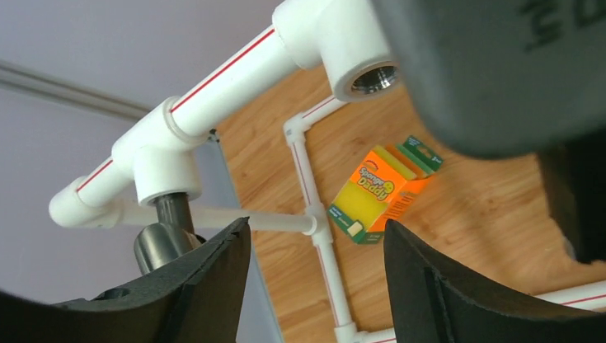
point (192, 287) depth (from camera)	0.079 meters
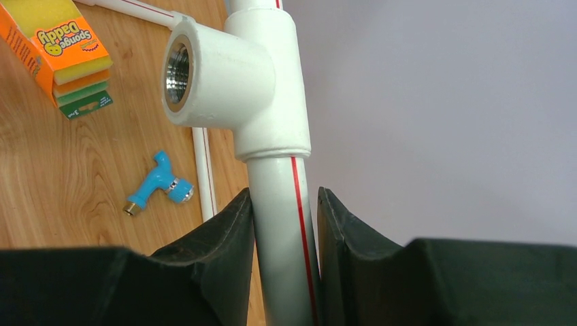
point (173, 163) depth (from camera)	0.497 meters
